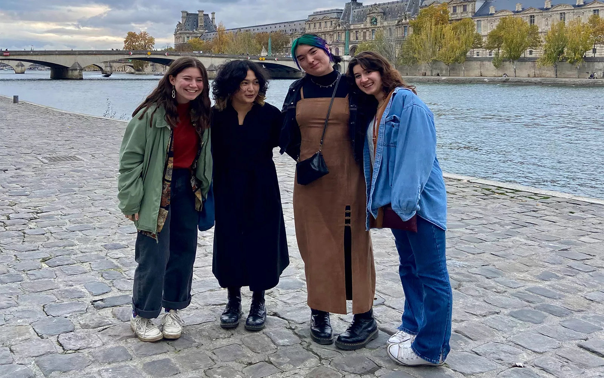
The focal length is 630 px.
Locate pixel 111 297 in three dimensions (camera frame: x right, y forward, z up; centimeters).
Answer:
(-125, 410, -71)

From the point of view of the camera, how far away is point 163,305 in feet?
11.6

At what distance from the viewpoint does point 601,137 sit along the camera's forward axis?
18.7 meters

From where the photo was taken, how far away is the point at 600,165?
13398 millimetres

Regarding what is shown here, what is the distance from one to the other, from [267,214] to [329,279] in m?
0.53

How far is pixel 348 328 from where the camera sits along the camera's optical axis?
343cm

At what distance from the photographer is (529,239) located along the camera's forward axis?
570 centimetres

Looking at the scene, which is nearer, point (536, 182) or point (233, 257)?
point (233, 257)

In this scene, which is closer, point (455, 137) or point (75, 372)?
point (75, 372)

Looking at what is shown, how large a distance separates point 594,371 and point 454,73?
72.6 meters

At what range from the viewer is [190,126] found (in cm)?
336

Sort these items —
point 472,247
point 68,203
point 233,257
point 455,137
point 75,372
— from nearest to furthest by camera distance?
point 75,372, point 233,257, point 472,247, point 68,203, point 455,137

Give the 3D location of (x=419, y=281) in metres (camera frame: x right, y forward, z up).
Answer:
(0.62, 3.29, -0.49)

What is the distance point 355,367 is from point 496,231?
329cm

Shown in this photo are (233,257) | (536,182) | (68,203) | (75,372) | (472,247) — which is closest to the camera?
(75,372)

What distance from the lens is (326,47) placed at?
3.29m

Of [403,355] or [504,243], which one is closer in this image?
[403,355]

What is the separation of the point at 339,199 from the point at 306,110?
0.50 m

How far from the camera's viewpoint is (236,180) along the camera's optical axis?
3.51m

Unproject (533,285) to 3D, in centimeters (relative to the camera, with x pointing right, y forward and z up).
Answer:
(163, 442, -68)

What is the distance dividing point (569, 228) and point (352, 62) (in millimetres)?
3932

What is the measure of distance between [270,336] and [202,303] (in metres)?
0.72

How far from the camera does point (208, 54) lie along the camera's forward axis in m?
72.5
